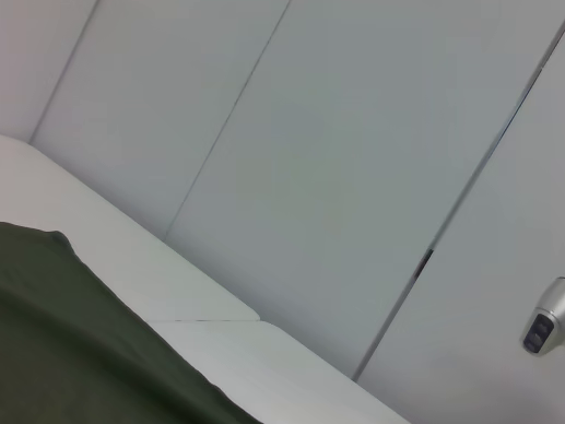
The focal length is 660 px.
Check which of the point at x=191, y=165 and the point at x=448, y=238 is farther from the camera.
point at x=191, y=165
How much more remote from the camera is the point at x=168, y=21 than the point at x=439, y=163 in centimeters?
20.2
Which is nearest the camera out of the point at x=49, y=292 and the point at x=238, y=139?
point at x=49, y=292
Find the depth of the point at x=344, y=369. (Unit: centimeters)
90.8
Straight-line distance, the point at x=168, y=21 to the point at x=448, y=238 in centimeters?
57.5
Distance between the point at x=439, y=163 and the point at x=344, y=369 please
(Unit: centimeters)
30.6
